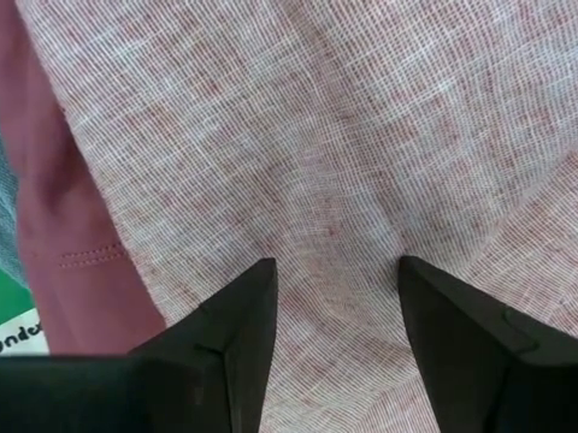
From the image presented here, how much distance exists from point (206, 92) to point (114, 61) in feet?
0.07

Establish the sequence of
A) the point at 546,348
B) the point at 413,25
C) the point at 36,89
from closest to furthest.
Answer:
the point at 546,348
the point at 413,25
the point at 36,89

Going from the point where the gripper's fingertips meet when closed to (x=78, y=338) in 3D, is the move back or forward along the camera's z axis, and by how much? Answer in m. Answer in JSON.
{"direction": "forward", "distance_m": 0.026}

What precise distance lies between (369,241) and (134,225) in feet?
0.21

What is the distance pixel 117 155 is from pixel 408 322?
84 mm

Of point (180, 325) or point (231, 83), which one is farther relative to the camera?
point (231, 83)

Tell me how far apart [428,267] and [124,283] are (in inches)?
3.57

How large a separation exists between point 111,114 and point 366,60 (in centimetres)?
6.2

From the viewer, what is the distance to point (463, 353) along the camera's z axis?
72 millimetres

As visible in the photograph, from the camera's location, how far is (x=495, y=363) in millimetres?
62

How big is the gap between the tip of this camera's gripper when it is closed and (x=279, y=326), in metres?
0.03

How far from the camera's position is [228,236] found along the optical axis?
11.2 centimetres

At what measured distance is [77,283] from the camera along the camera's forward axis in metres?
0.12

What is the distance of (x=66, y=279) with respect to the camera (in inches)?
4.89

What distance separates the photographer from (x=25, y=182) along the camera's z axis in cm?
12.1

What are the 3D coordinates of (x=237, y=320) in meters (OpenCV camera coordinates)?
(-0.009, 0.019, 0.071)

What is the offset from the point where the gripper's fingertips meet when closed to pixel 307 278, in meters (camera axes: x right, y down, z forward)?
(-0.008, 0.000, 0.013)

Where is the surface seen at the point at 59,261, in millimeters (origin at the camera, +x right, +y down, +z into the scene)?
(-71, 14, 123)

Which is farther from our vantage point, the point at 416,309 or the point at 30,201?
the point at 30,201

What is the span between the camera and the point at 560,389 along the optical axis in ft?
0.16

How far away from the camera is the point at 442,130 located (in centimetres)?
9.5

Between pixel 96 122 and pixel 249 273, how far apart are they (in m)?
0.05

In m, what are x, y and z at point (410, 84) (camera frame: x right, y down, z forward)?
(0.028, -0.031, 0.090)

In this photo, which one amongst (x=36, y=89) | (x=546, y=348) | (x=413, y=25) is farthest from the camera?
(x=36, y=89)

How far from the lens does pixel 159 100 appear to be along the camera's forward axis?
95 mm

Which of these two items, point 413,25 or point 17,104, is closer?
point 413,25

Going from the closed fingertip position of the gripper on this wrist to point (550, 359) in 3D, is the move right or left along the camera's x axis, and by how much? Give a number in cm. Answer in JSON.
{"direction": "right", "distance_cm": 2.5}
